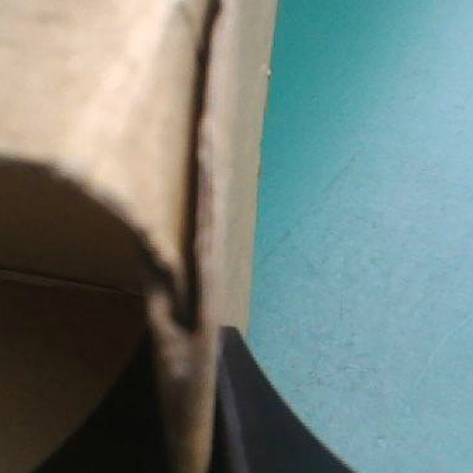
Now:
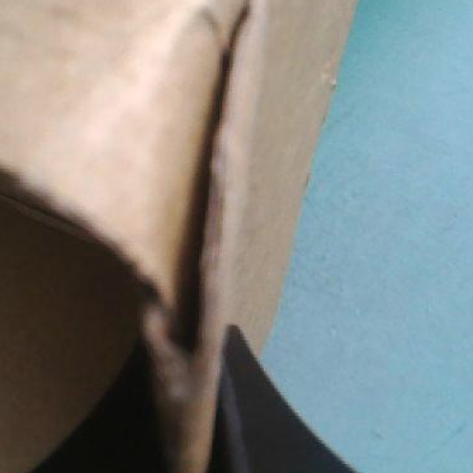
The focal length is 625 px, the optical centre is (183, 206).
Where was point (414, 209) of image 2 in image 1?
[433, 280]
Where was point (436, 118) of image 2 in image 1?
[436, 174]
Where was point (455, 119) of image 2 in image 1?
[458, 173]
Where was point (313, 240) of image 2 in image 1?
[318, 332]
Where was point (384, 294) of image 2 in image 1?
[420, 391]
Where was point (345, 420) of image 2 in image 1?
out of view
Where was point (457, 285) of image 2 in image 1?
out of view
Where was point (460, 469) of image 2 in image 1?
out of view
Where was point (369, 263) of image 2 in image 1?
[393, 352]
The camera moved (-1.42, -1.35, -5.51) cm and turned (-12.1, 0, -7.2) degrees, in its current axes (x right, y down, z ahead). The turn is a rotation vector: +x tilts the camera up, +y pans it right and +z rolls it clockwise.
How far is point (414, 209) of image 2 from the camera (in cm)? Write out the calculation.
Match in image 1: (433, 280)
Lens distortion: small
With the camera's turn undone = (433, 280) rotated by (12.1, 0, 7.2) degrees = (428, 178)
Shift in y = 178 - 209 = -31 px
Pixels from centre = 178 - 206 = -28 px
Depth = (focal length * move down - pixels from centre * move ahead) / shift = (625 * (-1.35) - (-28) * (-5.51)) / (-31) = (-843.75 - 154.28) / (-31) = -998.03 / (-31) = 32.2 cm
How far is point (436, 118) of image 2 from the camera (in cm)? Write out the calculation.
Match in image 1: (436, 174)
Lens distortion: small
With the camera's turn undone = (436, 174) rotated by (12.1, 0, 7.2) degrees = (454, 72)
Shift in y = 72 - 118 = -46 px
Pixels from centre = 72 - 206 = -134 px
Depth = (focal length * move down - pixels from centre * move ahead) / shift = (625 * (-1.35) - (-134) * (-5.51)) / (-46) = (-843.75 - 738.34) / (-46) = -1582.09 / (-46) = 34.4 cm
